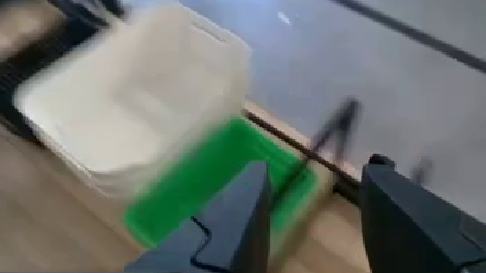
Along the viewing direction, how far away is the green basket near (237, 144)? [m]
Maybe 0.483 m.
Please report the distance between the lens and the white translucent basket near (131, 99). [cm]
Its depth is about 53.8 cm.
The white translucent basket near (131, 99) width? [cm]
Maybe 21.0 cm.
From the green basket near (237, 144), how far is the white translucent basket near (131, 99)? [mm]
About 151 mm.
